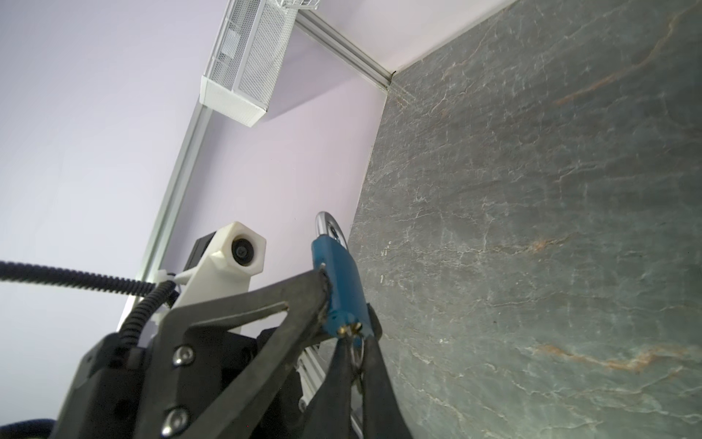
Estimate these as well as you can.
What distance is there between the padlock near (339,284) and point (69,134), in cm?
The distance is about 59.3 cm.
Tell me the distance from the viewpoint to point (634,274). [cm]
Approximately 21.4 cm.
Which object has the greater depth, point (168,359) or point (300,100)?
Point (300,100) is the more distant one.
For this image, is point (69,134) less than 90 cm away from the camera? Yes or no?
Yes.
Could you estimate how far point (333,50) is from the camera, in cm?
Roughly 64.2 cm from the viewpoint.
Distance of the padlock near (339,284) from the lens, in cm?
The camera is 10.1 cm from the padlock near (339,284).
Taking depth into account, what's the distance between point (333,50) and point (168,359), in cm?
About 70.5 cm.
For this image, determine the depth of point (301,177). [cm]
Somewhere near 61.9 cm.
